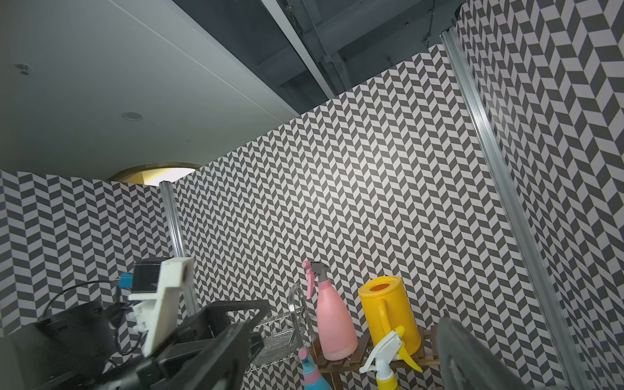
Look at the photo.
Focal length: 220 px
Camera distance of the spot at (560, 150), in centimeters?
37.0 cm.
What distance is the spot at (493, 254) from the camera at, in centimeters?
58.2 cm.
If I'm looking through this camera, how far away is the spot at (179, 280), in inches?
8.8 in.
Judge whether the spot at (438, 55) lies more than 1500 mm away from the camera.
No.
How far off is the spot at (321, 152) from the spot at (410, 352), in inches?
21.5 in.
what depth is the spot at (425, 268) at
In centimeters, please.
63.5 cm.
